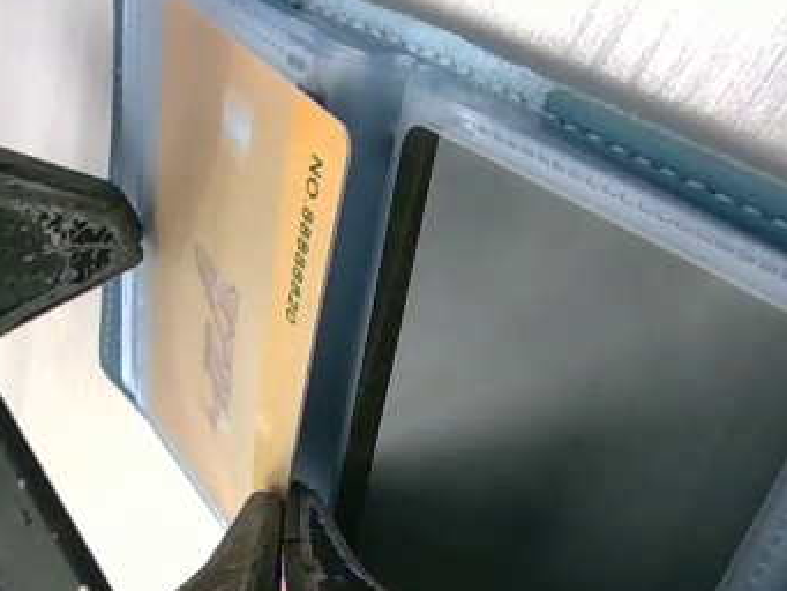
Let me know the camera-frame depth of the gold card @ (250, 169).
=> 13.0 cm
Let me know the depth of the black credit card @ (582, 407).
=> 10.0 cm
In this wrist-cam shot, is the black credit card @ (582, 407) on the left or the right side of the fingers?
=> right
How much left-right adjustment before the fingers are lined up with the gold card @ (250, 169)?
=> left by 0.5 cm
